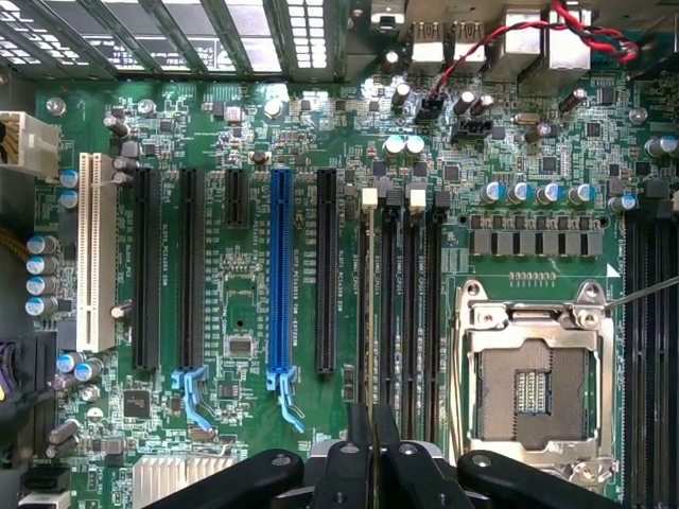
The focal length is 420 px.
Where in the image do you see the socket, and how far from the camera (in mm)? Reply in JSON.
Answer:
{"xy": [533, 387], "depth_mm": 193}

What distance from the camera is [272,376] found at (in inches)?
7.20

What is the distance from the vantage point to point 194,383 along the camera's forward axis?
0.606 ft

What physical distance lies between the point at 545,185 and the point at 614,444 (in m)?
0.126

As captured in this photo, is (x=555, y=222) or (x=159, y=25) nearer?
(x=159, y=25)

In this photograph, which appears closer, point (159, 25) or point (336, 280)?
point (159, 25)

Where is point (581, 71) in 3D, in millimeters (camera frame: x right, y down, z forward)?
(100, -77, 170)

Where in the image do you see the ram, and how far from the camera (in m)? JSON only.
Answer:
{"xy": [368, 351], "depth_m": 0.193}

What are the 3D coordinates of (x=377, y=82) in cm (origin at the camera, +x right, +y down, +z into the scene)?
(1.8, -8.4, 19.6)

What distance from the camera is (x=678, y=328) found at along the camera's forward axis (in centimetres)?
19.4

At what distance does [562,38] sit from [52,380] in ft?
0.865

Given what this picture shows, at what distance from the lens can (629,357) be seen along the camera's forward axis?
19.5cm

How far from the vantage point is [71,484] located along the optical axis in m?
0.192

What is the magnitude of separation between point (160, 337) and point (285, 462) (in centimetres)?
11.6

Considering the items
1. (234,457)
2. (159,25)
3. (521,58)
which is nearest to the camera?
(159,25)

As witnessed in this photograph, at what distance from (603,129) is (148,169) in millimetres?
212

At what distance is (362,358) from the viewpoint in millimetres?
194

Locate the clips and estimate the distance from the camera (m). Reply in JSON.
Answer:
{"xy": [370, 197], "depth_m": 0.176}

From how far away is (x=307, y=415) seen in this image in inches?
7.64

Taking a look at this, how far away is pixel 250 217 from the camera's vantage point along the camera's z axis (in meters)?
0.195
